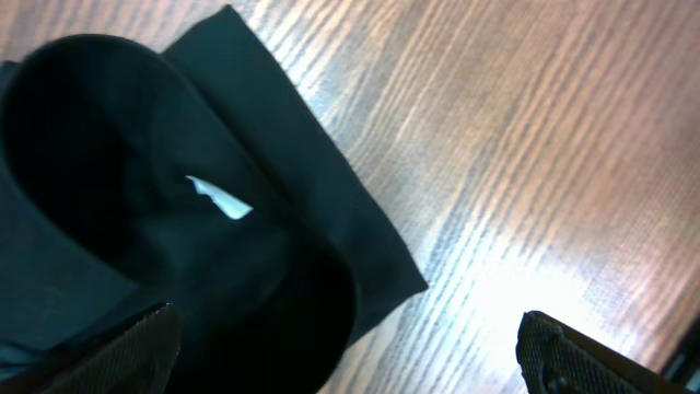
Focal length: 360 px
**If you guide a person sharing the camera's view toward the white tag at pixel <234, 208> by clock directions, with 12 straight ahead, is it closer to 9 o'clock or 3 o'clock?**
9 o'clock

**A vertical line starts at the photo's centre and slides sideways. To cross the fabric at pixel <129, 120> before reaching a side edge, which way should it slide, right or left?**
left

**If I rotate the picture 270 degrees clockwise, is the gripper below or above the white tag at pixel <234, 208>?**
above

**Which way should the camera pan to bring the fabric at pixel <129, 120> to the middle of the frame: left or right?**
left

